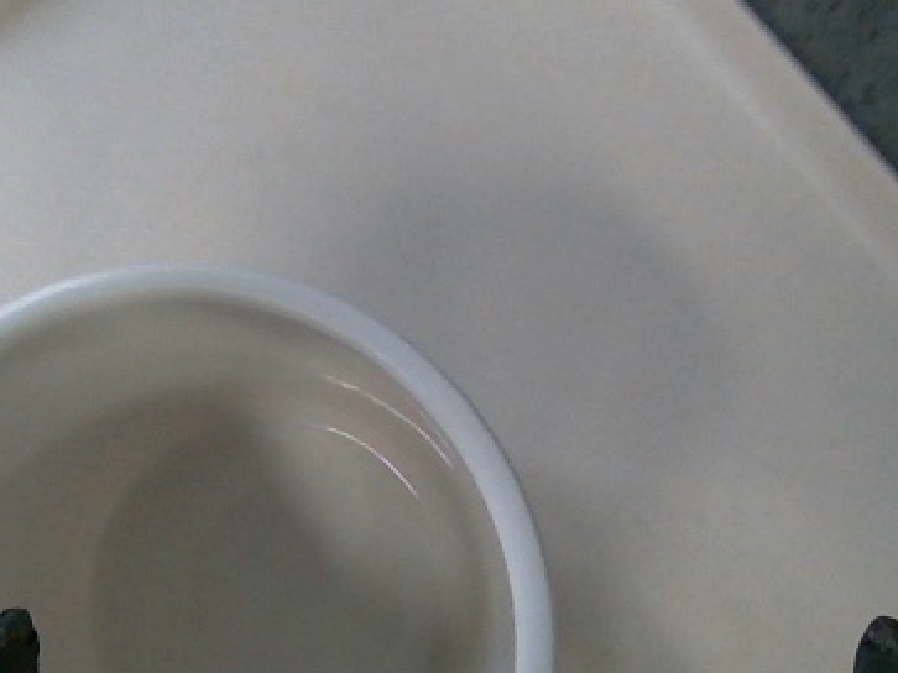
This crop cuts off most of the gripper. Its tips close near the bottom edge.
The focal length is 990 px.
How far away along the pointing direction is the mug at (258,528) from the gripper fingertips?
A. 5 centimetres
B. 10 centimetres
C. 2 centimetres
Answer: B. 10 centimetres
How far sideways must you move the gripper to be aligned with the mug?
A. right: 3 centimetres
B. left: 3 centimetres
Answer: B. left: 3 centimetres
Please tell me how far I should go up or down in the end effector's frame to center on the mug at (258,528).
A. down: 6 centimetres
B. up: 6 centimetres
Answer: A. down: 6 centimetres
